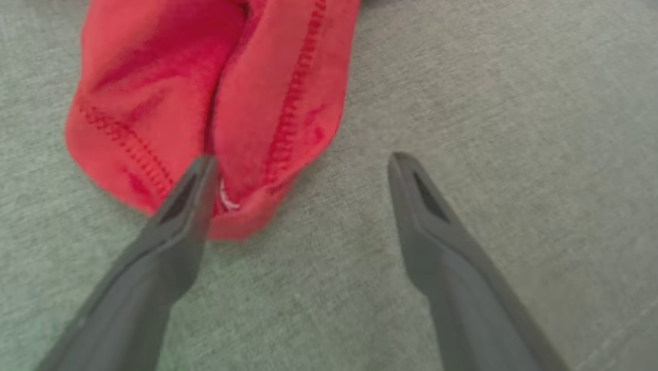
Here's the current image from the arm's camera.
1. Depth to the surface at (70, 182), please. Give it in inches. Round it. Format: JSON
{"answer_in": 4}
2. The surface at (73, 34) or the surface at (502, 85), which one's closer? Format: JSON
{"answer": "surface at (73, 34)"}
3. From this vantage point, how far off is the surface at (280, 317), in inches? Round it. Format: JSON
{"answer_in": 4}
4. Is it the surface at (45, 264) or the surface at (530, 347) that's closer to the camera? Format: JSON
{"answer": "surface at (530, 347)"}
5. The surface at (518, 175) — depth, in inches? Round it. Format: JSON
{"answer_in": 6}
